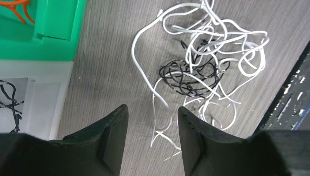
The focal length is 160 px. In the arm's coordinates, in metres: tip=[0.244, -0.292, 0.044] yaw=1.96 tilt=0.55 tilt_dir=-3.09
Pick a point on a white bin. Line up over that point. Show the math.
White bin: pixel (44, 99)
Spot straight below the gripper: (147, 96)
Error right in the image ≈ -0.082 m
Error up in the image ≈ 0.022 m
Image right, in the arm's axes = (cos(yaw), sin(yaw)) = (cos(1.96), sin(1.96)) = (-0.379, 0.925)
Image up, in the arm's axes = (-sin(yaw), cos(yaw)) = (-0.925, -0.379)
Move = error right × image right + error up × image up = -0.082 × (-0.379, 0.925) + 0.022 × (-0.925, -0.379) = (0.011, -0.084) m
Target = tip + move = (0.244, -0.292) + (0.011, -0.084) = (0.255, -0.376) m
Distance to move = √(0.011² + (-0.084)²) = 0.085 m
Already lined up (within 0.02 m)? 0.085 ≥ 0.02, so no
